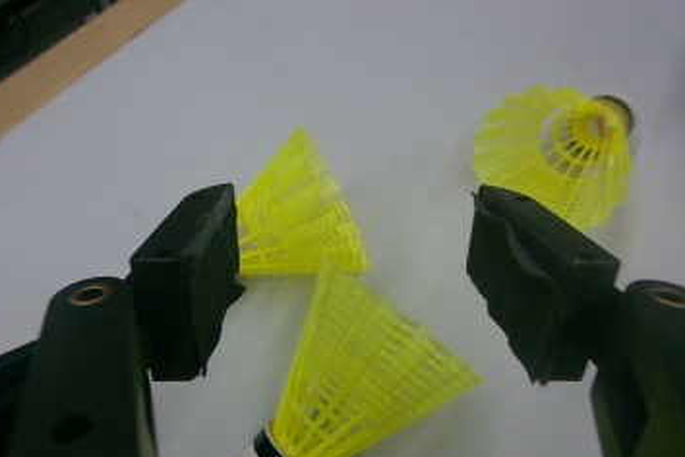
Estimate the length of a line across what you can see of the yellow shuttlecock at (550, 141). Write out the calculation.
Actual size ≈ 5.8 cm
Endpoints: (491, 113), (626, 177)
Size in pixels = √((626 - 491)² + (177 - 113)²) = 149 px
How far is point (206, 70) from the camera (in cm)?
29.0
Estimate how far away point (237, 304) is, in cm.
18.9
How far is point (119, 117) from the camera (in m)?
0.272
